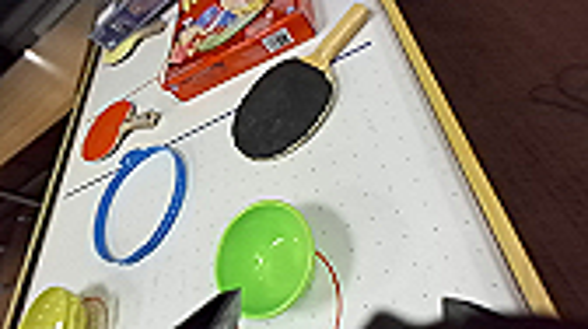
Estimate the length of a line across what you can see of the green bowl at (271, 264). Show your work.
Real span: about 9.9 cm
Endpoints: (231, 224), (300, 293)
Span in the image = sqrt((300 - 231)^2 + (293 - 224)^2) = 98 px
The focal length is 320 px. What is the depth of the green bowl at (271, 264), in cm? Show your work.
Depth = focal length * real span / span in the image = 320 * 9.9 / 98 = 32.3 cm
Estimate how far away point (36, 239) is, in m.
0.627
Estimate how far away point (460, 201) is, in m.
0.273
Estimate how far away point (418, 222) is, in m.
0.284
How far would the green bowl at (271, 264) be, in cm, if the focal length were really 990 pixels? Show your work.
Depth = focal length * real span / span in the image = 990 * 9.9 / 98 = 100.0 cm
